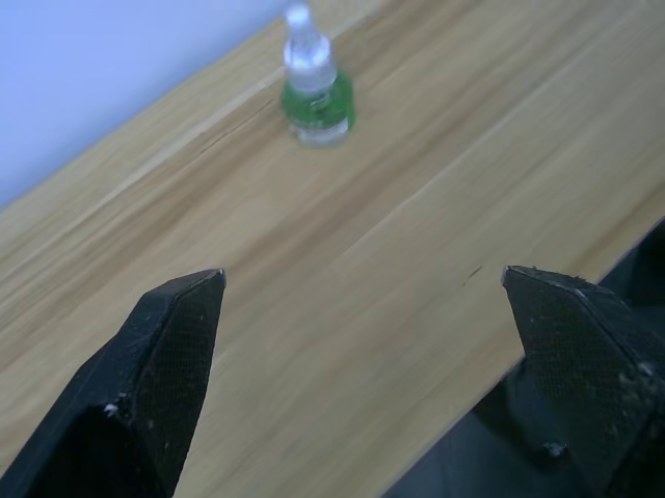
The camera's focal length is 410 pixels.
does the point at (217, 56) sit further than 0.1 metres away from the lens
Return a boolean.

True

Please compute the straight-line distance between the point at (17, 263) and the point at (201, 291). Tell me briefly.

Roughly 0.268 metres.

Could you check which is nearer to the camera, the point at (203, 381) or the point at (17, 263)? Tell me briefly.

Should be the point at (203, 381).

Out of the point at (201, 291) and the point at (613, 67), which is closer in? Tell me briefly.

the point at (201, 291)

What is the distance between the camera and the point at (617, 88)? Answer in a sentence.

Its depth is about 0.252 metres.

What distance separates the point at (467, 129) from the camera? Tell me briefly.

0.262 metres from the camera.

